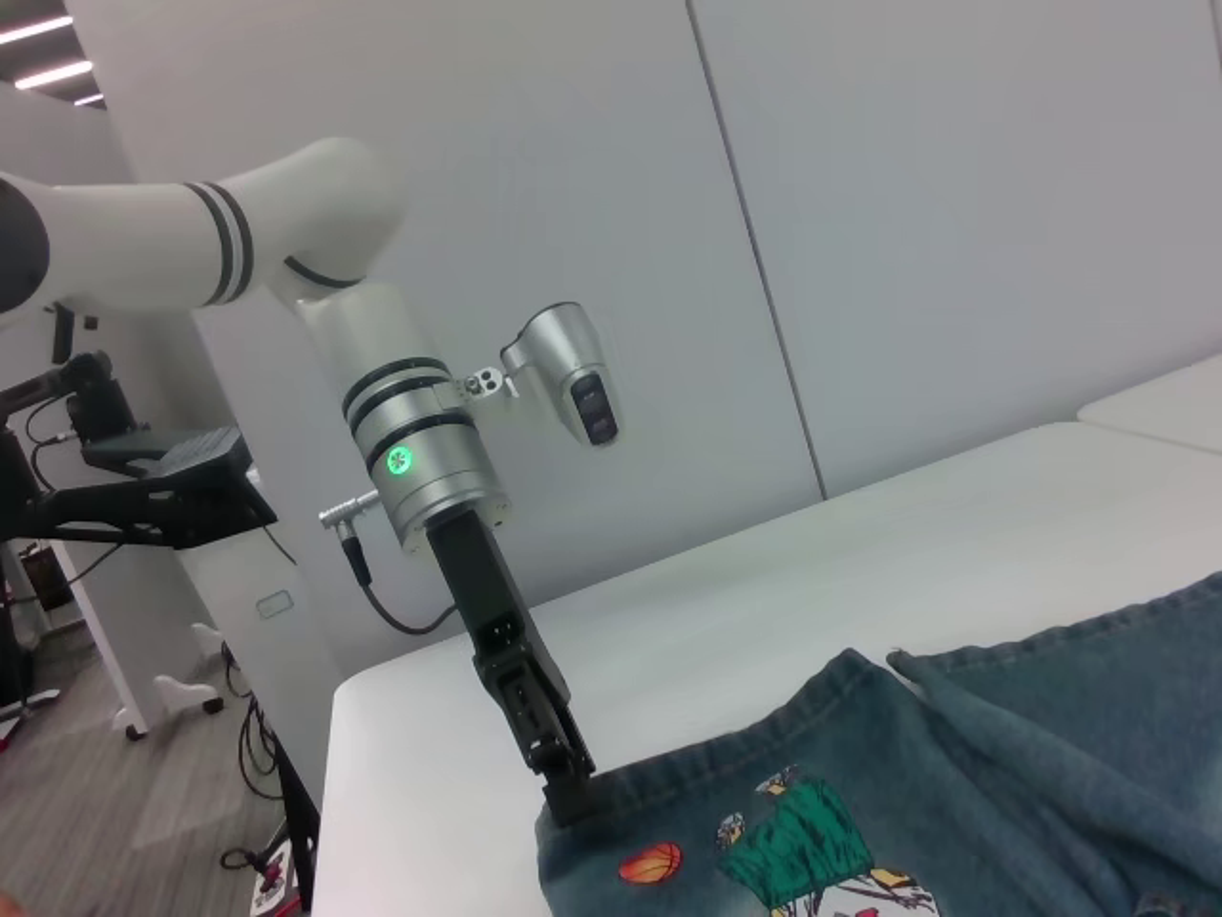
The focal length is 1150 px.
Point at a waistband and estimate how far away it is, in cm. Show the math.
Position in the image: (625, 791)
Endpoints: (540, 836), (879, 668)
Size in pixels = sqrt((879 - 540)**2 + (836 - 668)**2) = 378 px
Physical size ~ 16.6 cm
Distance = focal length * physical size / size in pixels = 1150 * 16.6 / 378 = 50.5 cm
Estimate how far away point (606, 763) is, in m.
0.578
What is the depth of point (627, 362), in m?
0.828
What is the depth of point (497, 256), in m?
0.792
